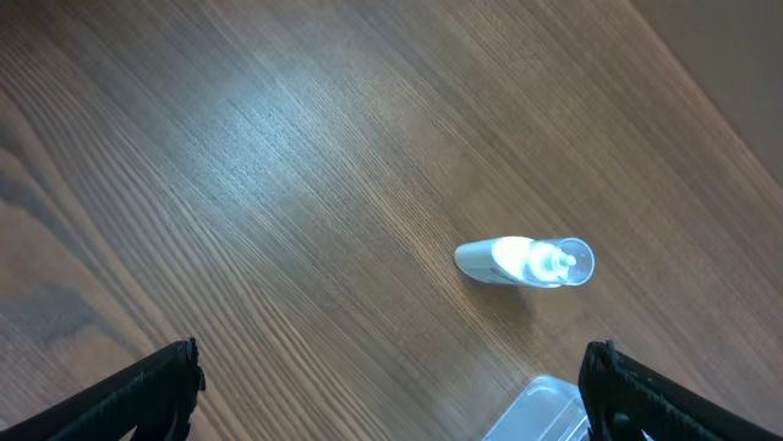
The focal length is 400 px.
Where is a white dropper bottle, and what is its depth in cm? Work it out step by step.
Position in the image: (515, 259)
Edge pixels: (524, 284), (525, 237)
Apparent span = sqrt((525 - 524)^2 + (284 - 237)^2) = 47 px
True span ≈ 3.3 cm
Depth = focal length * true span / apparent span = 400 * 3.3 / 47 = 28.1 cm
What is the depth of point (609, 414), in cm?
8.3
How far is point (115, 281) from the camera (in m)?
0.320
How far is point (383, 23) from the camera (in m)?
0.391
